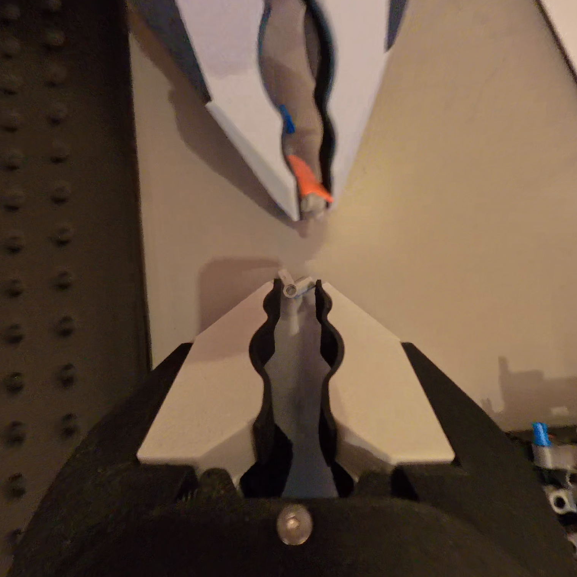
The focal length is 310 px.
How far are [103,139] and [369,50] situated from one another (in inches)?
5.46

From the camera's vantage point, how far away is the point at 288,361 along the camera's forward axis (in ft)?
0.521

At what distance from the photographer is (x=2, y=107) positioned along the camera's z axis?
173mm

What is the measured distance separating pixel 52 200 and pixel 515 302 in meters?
0.245

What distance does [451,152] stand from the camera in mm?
187

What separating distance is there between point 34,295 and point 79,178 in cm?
6.2

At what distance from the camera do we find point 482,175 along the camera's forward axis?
0.600ft

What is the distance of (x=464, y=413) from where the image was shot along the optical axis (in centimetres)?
6.9

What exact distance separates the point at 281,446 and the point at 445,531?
0.115 metres

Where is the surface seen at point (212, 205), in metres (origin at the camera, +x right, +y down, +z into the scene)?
(-0.043, -0.046, 0.181)

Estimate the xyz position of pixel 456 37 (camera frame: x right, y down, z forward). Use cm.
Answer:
(10.8, -15.8, 20.6)

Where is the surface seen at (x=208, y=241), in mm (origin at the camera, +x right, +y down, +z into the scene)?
(-44, -25, 176)

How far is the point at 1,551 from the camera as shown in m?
0.121

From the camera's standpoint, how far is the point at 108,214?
0.162m

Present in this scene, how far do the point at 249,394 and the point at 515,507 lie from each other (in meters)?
0.057

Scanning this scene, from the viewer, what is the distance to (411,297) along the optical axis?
0.544 ft

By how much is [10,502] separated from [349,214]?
0.681 ft

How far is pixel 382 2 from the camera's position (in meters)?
0.105
